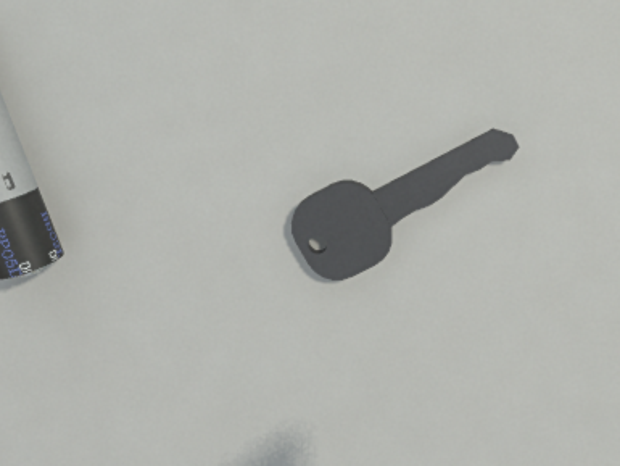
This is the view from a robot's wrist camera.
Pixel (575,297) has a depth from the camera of 18.6 cm.
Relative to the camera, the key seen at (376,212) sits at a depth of 18.2 cm.
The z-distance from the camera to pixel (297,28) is 17.6 cm.
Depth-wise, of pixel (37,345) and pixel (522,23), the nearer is pixel (522,23).
